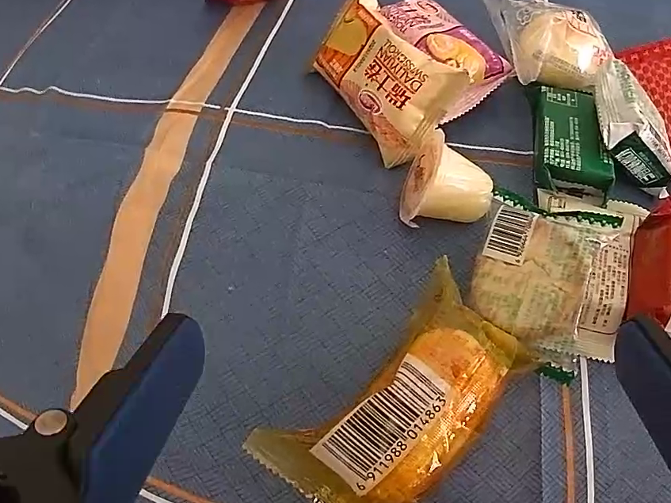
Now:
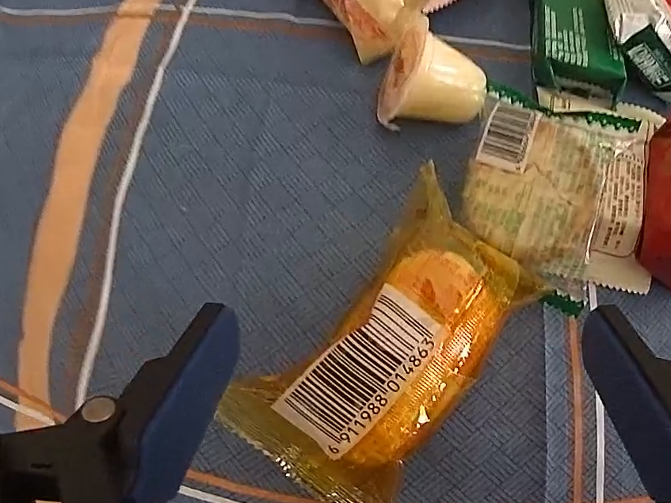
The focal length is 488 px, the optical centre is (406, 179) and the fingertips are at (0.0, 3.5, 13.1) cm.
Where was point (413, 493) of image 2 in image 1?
out of view
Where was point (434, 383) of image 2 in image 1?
[445, 433]
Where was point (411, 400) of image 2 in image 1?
[426, 447]
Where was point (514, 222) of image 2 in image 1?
[514, 306]
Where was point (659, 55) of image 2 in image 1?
[644, 157]
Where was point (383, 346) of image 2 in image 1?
[404, 401]
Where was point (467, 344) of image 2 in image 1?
[473, 402]
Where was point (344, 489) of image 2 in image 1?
out of view
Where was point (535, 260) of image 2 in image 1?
[532, 337]
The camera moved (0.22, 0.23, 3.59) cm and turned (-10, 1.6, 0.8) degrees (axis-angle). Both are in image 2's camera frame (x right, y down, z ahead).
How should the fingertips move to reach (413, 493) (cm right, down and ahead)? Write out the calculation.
In image 1: out of view, so can't triangulate
Depth: about 14.7 cm
Right of the camera: about 0.2 cm
Down from the camera: about 11.2 cm
Offset = (right, down, depth) - fingertips = (0.2, 11.2, 14.7) - (0.0, 3.5, 13.1) = (0.2, 7.7, 1.6) cm
Between the fingers? no
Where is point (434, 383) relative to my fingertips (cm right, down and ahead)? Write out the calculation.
In image 1: (445, 433)
Lens distortion: too large to triangulate
Depth: about 12.9 cm
Right of the camera: about 0.8 cm
Down from the camera: about 5.8 cm
Offset = (right, down, depth) - fingertips = (0.8, 5.8, 12.9) - (0.0, 3.5, 13.1) = (0.8, 2.3, -0.2) cm
Between the fingers? no
